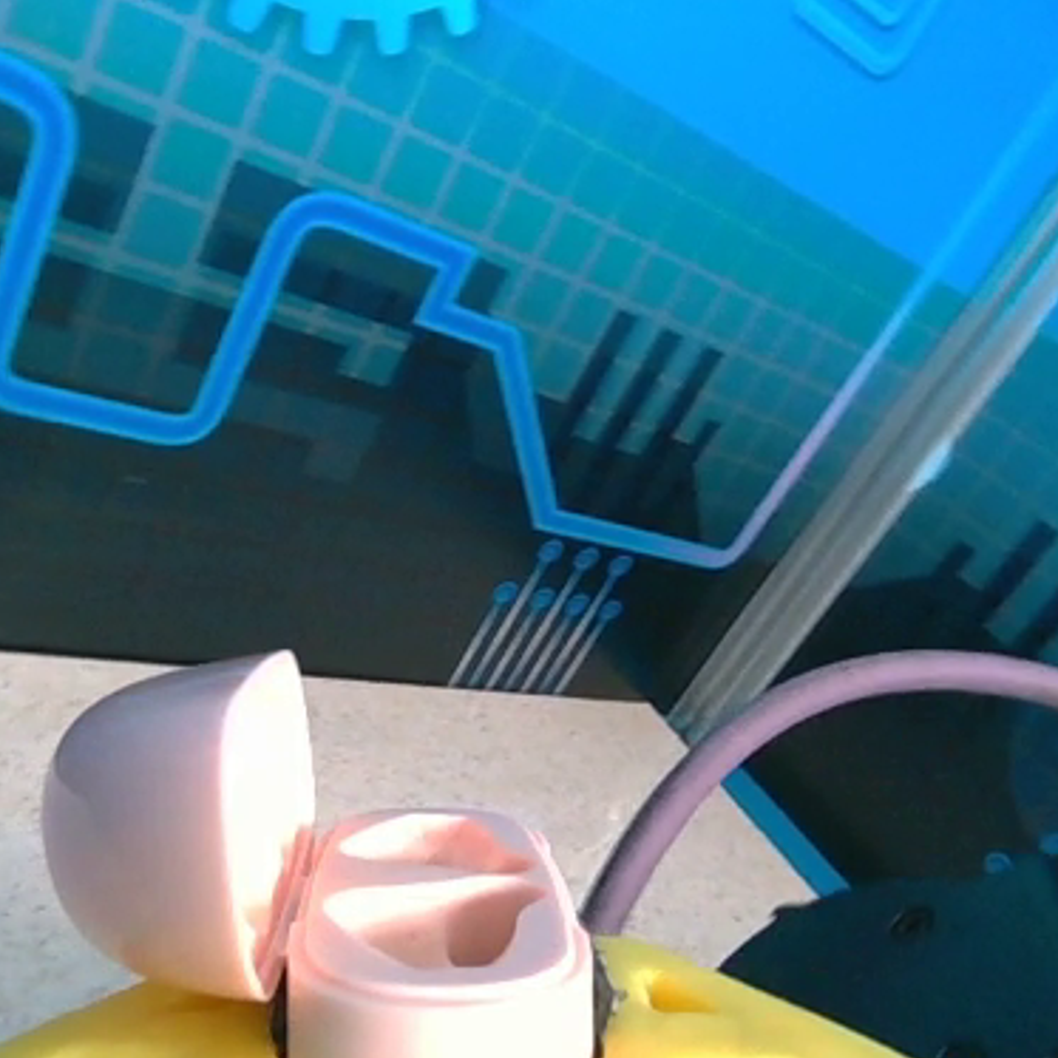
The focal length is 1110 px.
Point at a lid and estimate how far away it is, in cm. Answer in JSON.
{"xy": [182, 801], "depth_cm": 6.6}
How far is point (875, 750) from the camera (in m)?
0.871
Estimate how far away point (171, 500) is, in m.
0.608
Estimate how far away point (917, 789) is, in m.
0.839
